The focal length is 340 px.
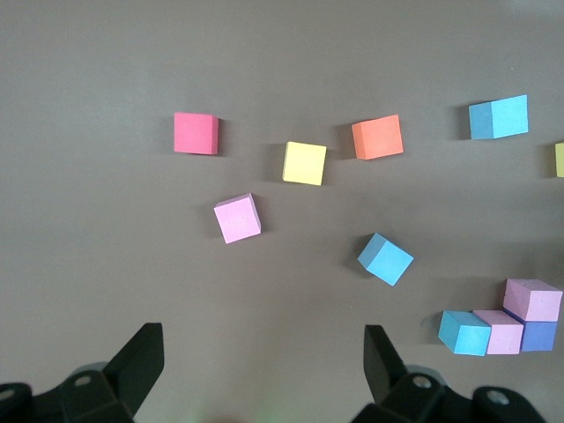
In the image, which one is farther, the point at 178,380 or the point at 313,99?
the point at 178,380

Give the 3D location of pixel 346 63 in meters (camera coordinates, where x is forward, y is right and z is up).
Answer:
(0.576, 0.105, 0.258)

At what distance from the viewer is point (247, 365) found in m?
0.674

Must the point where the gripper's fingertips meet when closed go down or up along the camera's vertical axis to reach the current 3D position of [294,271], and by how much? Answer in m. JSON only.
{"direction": "down", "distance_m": 0.044}

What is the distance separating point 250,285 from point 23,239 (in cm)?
41.1

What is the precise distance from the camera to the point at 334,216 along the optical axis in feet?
2.054

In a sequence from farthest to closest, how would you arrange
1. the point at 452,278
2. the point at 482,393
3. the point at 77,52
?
the point at 452,278 > the point at 77,52 > the point at 482,393

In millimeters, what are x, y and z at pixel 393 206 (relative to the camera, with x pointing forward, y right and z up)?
(629, 200, 16)

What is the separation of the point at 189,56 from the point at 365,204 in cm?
39.4

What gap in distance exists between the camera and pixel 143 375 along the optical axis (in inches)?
5.14

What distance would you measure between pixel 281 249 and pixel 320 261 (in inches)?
3.00

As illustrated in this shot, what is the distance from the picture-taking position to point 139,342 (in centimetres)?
13.1

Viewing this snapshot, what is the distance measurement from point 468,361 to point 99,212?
780 millimetres

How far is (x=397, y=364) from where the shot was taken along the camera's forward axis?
0.385ft

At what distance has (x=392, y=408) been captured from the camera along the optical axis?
0.288ft

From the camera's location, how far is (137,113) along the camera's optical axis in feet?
1.875

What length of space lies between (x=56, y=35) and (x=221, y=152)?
1.035 feet

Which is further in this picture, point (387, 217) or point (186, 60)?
point (387, 217)

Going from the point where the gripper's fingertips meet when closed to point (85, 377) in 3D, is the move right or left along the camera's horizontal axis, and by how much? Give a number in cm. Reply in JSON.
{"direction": "left", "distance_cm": 5.1}

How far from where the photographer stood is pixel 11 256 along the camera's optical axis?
0.605 m

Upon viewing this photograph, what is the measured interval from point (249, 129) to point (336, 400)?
56.8cm

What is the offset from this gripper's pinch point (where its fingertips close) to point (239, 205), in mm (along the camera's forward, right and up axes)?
(387, -63, 78)

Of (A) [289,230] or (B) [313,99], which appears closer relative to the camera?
(B) [313,99]

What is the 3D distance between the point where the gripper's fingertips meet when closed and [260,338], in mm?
532

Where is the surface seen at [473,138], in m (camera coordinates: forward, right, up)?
(0.609, 0.339, 0.137)

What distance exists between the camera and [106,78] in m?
0.558

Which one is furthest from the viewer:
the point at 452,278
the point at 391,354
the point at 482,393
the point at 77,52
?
the point at 452,278
